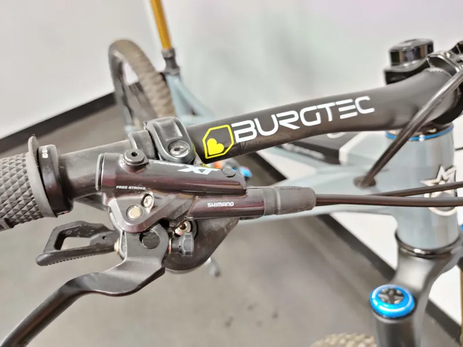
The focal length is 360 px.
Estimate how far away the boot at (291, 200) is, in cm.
18.2
